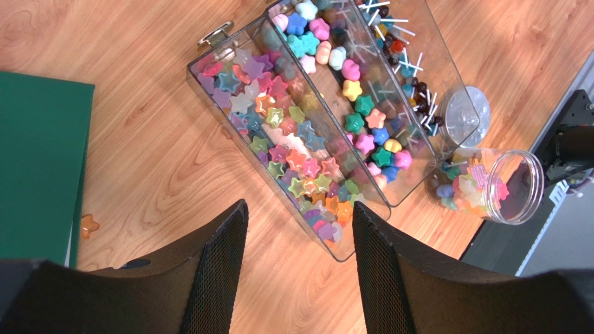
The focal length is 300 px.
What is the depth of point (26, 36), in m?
0.24
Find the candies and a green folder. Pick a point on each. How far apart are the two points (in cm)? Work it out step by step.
Candies: pixel (306, 138), depth: about 32.6 cm
Green folder: pixel (35, 167), depth: about 22.3 cm
Difference across the image: about 20.8 cm
Depth difference = 32.6 - 22.3 = 10.3 cm
Distance = sqrt(difference across the image^2 + depth difference^2) = sqrt(20.8^2 + 10.3^2) = 23.2 cm
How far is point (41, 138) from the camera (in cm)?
22.7
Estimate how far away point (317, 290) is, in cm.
36.0
